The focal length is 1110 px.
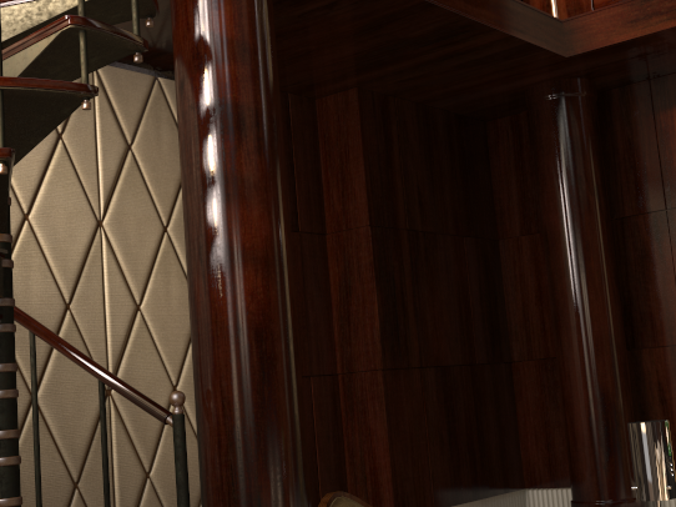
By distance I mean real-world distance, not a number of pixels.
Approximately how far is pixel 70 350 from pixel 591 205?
2521 millimetres

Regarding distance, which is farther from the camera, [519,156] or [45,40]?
[519,156]

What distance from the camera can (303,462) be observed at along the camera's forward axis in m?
3.12

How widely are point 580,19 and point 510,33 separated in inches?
19.2

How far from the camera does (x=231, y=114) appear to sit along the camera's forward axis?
3158 millimetres

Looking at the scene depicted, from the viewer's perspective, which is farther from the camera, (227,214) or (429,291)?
(429,291)

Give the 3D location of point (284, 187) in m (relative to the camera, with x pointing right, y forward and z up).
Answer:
(-0.15, 3.25, 0.19)

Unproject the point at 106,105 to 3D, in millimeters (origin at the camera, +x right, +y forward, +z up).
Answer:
(-830, 3989, 532)

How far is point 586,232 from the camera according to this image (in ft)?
15.8

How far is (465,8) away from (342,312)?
4.75ft

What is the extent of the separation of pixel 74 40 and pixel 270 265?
824mm

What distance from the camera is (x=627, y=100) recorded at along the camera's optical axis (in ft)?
16.7

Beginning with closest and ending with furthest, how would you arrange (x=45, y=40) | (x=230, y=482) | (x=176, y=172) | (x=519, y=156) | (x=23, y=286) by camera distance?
(x=45, y=40)
(x=230, y=482)
(x=23, y=286)
(x=176, y=172)
(x=519, y=156)

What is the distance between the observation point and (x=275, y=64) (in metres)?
3.29

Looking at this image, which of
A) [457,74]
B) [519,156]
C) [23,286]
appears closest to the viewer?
[23,286]

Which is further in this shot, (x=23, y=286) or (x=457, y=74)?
(x=457, y=74)

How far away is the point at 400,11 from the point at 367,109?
957 millimetres

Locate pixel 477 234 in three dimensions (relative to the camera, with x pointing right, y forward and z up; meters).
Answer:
(0.68, 5.36, 0.09)

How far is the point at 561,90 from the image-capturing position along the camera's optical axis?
4908 mm

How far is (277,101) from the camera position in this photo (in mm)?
3271

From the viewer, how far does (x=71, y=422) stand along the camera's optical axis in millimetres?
3677

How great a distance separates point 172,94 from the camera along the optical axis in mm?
4250

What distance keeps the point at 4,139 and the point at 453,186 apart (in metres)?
3.01
